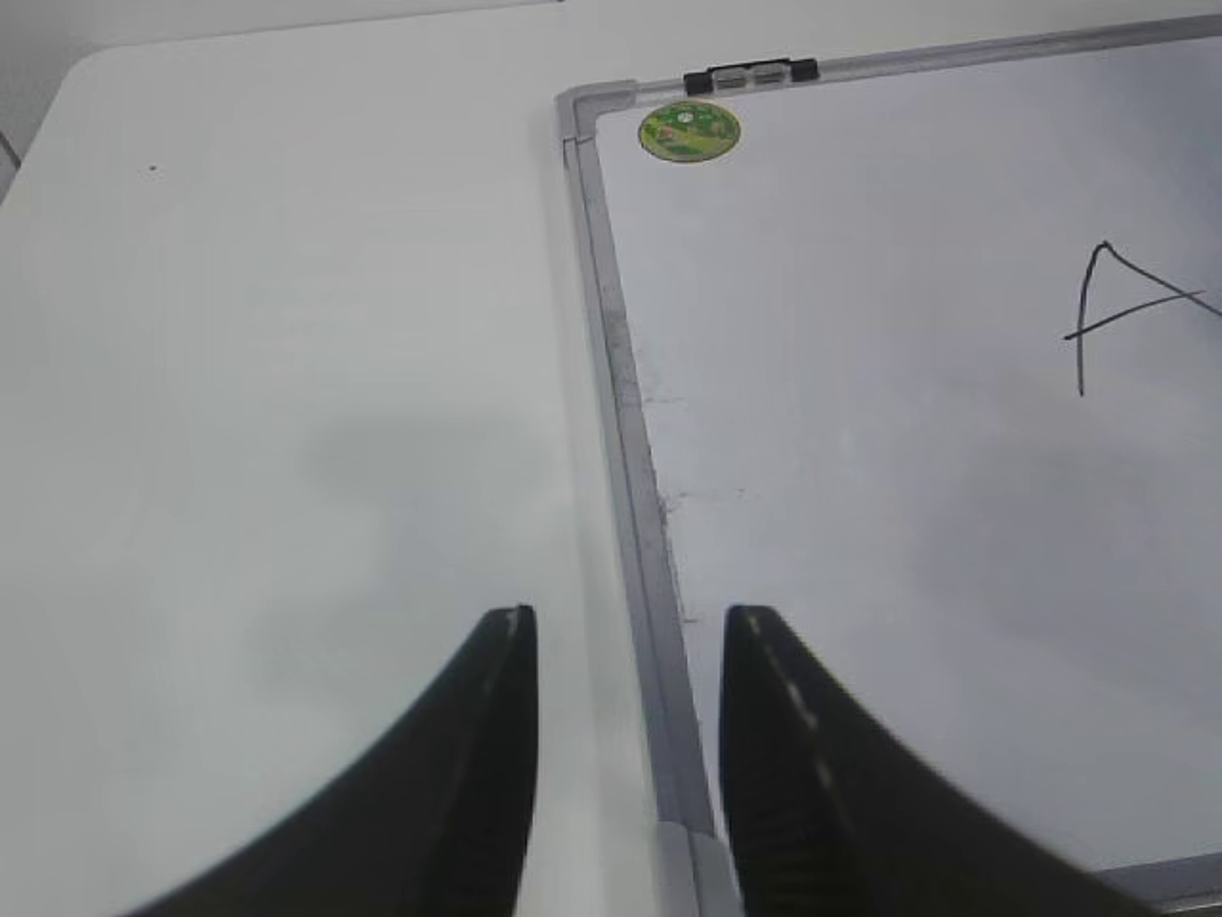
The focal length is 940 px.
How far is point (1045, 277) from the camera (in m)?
0.429
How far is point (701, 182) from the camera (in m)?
0.487
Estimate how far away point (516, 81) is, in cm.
55.7
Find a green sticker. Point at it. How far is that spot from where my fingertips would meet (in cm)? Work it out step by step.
Where the fingertips would meet: pixel (633, 704), depth ~ 12.0 cm
Green sticker: pixel (684, 132), depth ~ 51.3 cm
Ahead = object depth - fingertip depth = 51.3 - 12.0 = 39.3 cm
Right of the fingertips ~ 3.7 cm
Down from the fingertips ~ -19.6 cm
Distance = sqrt(ahead**2 + right**2 + down**2) = sqrt(39.3**2 + 3.7**2 + (-19.6)**2) = 44.1 cm
